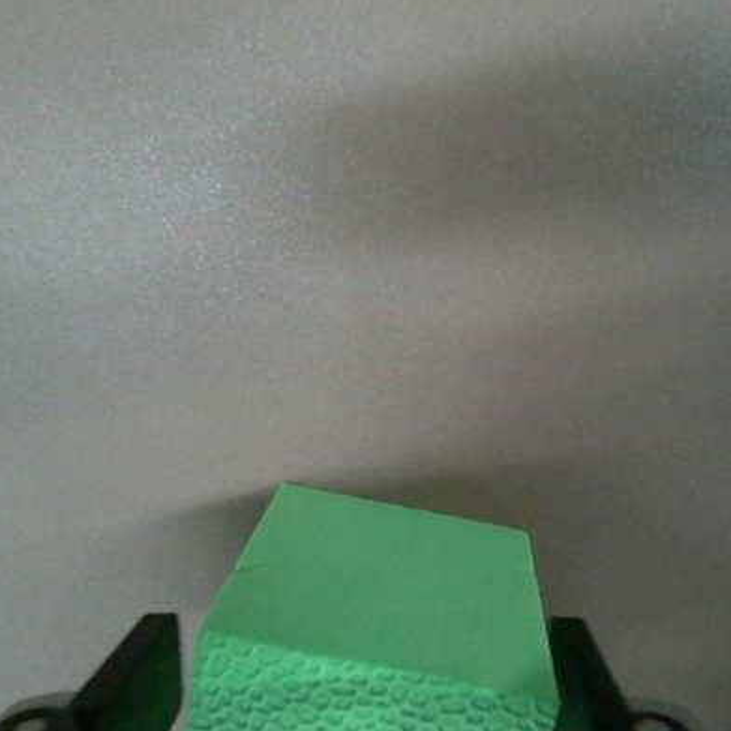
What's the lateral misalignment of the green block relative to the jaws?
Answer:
right 5 millimetres
